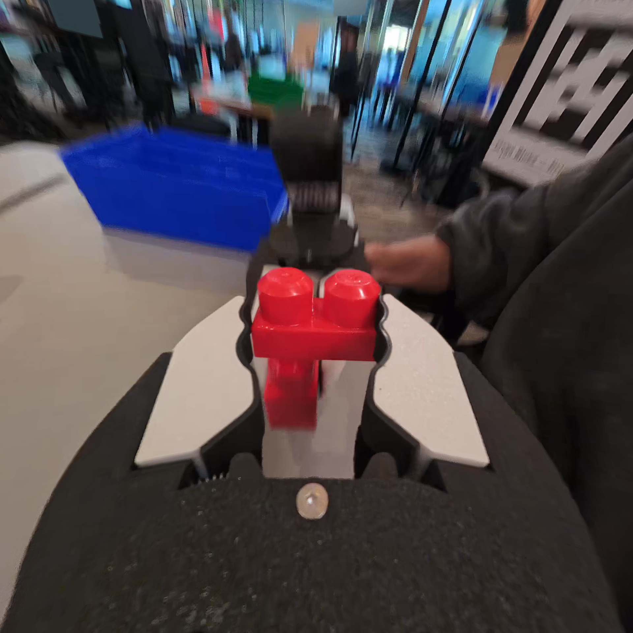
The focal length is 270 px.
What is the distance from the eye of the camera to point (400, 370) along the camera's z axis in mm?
82

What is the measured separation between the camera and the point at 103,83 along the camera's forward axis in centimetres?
258.3

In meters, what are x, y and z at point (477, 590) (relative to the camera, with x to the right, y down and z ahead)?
(0.024, 0.041, 0.039)

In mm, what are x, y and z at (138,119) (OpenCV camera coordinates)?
(-2217, -2450, 3304)

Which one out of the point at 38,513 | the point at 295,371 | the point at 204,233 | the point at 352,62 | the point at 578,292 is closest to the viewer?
the point at 295,371

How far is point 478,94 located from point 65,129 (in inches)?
159.68

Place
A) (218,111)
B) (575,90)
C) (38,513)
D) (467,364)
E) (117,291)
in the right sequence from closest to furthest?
(467,364) < (38,513) < (117,291) < (575,90) < (218,111)

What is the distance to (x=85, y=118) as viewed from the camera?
287.3 cm

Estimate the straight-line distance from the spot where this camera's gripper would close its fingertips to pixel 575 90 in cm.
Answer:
65.1

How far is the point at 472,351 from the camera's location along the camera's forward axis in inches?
17.02

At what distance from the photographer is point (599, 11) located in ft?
1.315

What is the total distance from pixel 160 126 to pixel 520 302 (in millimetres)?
2257

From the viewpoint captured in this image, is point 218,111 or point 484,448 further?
point 218,111

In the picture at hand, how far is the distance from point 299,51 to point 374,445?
2791mm

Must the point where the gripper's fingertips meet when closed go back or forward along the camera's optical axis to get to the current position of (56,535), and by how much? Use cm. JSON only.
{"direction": "back", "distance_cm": 9.5}

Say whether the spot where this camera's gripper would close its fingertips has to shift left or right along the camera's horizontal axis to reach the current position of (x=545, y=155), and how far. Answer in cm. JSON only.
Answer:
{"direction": "right", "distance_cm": 43.9}

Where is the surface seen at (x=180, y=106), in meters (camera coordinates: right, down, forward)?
(-2.020, -3.109, 3.935)

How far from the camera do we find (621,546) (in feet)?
0.679

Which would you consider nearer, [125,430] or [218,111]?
[125,430]

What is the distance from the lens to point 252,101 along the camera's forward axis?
1.429 metres

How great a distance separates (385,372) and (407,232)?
247.9cm

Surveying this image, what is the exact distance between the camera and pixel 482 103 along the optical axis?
247.0 centimetres

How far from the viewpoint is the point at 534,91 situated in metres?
0.493

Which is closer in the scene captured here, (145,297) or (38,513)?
(38,513)

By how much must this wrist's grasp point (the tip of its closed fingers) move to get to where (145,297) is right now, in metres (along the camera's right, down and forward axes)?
(-0.215, -0.014, 0.191)

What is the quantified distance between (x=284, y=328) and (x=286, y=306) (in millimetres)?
11

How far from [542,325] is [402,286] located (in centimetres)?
17.3
